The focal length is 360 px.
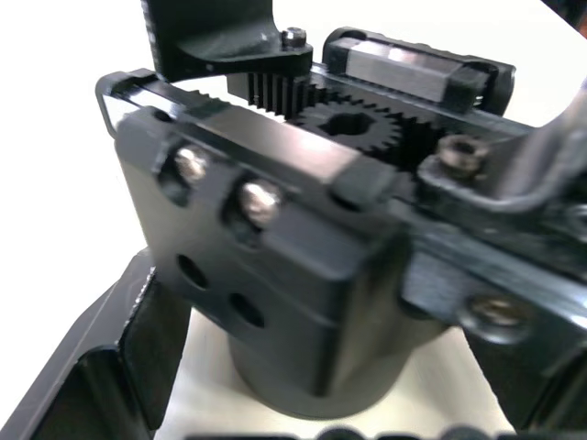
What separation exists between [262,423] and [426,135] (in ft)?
0.246

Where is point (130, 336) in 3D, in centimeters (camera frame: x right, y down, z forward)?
(-2.8, 2.0, 6.1)

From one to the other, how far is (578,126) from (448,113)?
0.028m

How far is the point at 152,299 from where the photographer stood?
0.069 m

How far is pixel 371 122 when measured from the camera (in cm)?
6.7

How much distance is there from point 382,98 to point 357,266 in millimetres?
39

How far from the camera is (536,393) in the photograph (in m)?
0.064

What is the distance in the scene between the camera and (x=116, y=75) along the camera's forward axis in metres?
0.073

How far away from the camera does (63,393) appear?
54mm

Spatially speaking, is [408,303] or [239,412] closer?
[408,303]

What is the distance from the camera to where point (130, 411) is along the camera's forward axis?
0.064m

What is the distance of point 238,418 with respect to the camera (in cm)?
8.3

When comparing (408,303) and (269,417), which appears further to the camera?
(269,417)

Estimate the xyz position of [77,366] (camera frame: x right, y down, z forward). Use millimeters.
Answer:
(-34, 23, 56)

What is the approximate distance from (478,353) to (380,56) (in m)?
0.067

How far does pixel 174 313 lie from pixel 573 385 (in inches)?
3.02

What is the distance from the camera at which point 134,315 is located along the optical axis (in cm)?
6.3

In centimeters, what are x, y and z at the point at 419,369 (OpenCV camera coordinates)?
(3.4, 4.0, 9.5)

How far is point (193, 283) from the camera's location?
2.44 inches

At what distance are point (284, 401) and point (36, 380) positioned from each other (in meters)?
0.056
